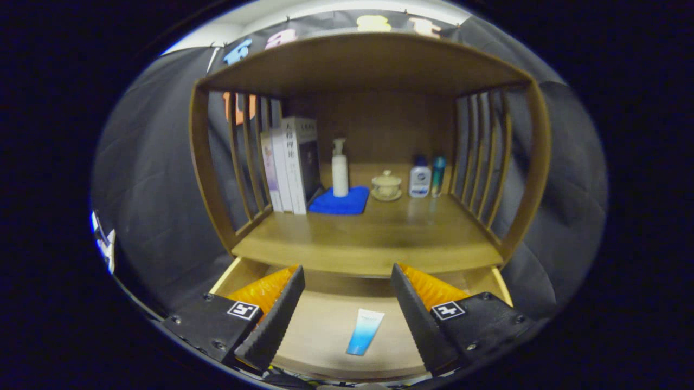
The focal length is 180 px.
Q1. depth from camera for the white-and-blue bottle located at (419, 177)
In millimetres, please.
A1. 474 mm

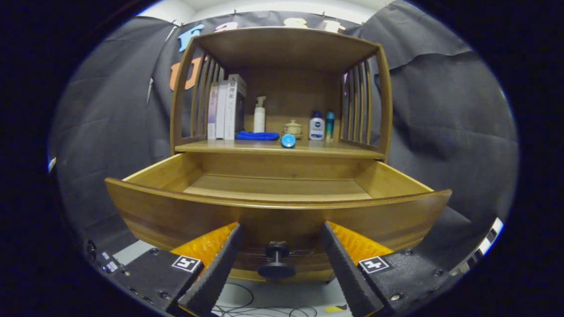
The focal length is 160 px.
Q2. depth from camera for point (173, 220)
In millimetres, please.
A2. 137 mm

